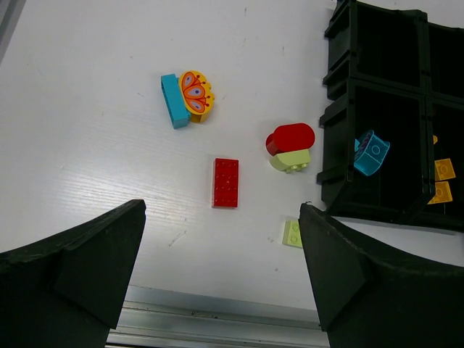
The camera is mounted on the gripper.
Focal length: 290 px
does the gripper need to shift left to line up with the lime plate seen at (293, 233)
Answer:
no
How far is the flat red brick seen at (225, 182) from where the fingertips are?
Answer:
Around 22.2 cm, I'd say.
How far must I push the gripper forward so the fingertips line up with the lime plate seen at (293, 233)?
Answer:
Estimated 10.2 cm.
